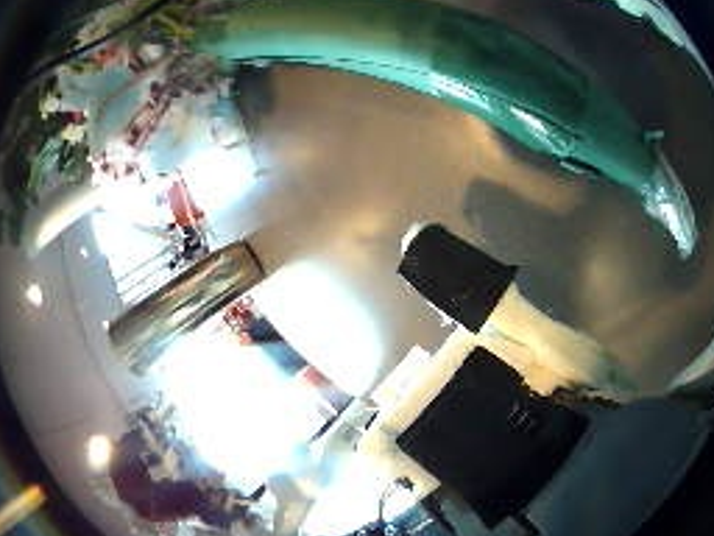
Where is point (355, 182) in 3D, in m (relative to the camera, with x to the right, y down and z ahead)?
(-0.001, -0.058, 0.135)

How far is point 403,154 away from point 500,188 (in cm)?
5.5

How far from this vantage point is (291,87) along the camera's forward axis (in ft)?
0.391

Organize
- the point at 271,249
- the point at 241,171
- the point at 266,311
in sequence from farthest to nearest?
the point at 266,311, the point at 271,249, the point at 241,171

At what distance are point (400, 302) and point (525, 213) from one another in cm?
11.7

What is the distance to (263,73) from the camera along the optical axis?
125mm

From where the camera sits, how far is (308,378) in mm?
1564

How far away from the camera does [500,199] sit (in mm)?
85

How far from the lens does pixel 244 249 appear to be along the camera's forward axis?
0.327m

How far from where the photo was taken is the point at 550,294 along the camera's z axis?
0.090 metres

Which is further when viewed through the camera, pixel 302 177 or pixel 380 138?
pixel 302 177

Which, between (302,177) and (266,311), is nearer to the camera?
(302,177)

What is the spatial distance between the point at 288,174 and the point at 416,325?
0.176 meters

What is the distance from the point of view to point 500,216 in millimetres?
90

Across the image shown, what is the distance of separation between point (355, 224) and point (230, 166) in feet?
0.718

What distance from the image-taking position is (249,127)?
0.565 feet

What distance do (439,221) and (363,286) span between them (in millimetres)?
98

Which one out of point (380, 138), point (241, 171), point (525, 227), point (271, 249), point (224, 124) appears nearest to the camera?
point (525, 227)

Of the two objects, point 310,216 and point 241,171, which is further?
point 241,171

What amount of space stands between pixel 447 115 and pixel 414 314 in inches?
5.66

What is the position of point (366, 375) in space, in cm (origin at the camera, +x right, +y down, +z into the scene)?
(1.4, 17.1, 31.5)

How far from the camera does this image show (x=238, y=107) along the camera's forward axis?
0.162 m

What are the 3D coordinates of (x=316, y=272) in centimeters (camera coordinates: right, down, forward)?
(-4.5, 0.5, 23.3)
